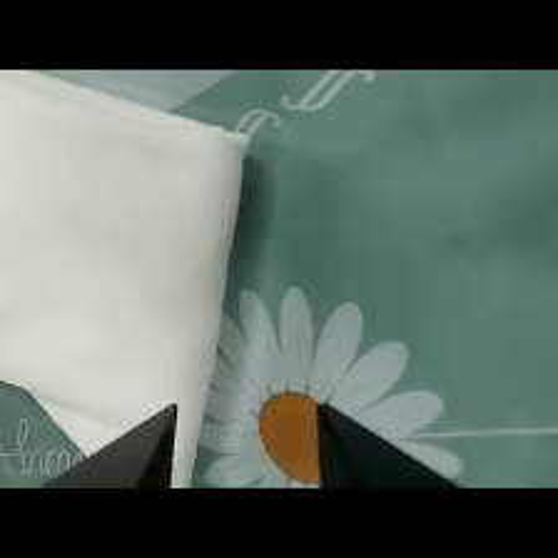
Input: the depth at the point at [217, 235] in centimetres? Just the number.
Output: 21.3
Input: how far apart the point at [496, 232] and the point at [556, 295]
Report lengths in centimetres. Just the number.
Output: 2.4
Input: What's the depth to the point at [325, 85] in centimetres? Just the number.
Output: 18.3
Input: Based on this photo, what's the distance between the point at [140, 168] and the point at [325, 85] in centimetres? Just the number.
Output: 8.0
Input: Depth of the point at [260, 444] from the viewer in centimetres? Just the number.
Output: 24.1
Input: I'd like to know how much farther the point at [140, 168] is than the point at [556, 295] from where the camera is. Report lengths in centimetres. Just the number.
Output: 6.4
